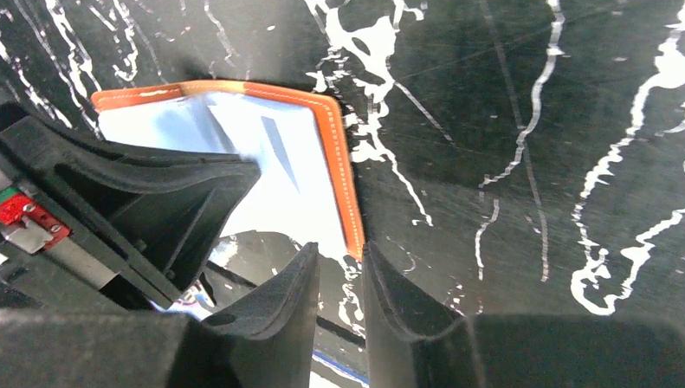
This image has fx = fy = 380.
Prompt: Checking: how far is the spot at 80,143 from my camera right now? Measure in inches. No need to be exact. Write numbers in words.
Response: five inches

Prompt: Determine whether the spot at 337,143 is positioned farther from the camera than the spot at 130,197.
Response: yes

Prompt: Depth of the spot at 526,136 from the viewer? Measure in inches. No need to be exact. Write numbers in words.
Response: five inches

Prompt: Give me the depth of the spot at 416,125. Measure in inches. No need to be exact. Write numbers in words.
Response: six inches

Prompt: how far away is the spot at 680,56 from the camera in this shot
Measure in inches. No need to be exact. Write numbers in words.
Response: four inches

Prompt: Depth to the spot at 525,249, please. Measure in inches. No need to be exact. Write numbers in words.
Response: six inches

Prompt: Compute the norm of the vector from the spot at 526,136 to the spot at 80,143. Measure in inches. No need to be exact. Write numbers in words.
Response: six inches

